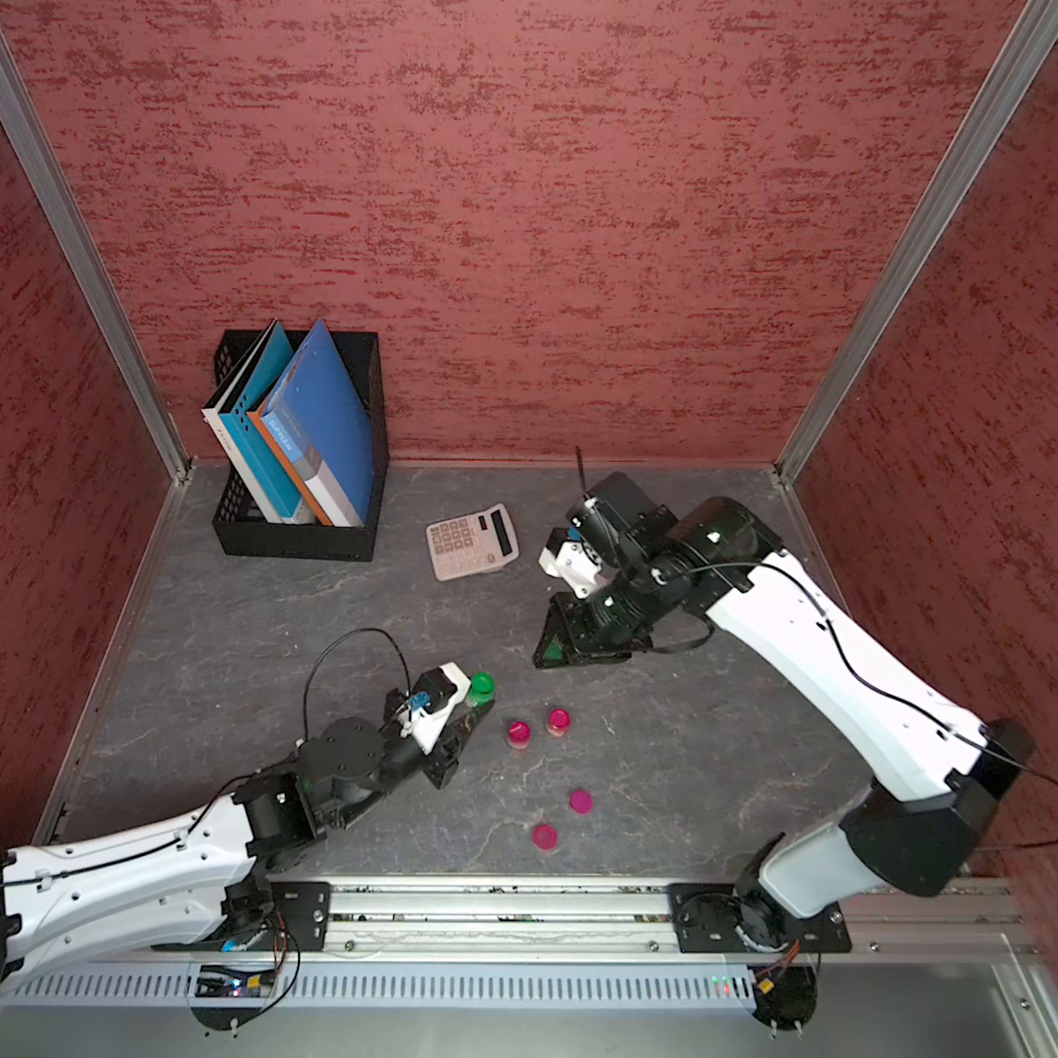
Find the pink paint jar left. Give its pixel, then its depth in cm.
(519, 734), 88.0 cm
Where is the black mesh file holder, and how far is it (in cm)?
(241, 517), 113.7 cm
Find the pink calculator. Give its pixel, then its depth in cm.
(471, 544), 109.1 cm
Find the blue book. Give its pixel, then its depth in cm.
(321, 420), 106.3 cm
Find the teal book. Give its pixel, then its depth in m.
(272, 353), 0.963 m
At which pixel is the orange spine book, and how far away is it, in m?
(257, 417), 0.879 m
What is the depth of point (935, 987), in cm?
72.6
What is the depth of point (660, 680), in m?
0.952
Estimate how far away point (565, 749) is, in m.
0.884
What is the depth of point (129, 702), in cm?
93.6
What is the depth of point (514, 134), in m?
0.813
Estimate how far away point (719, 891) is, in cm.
76.6
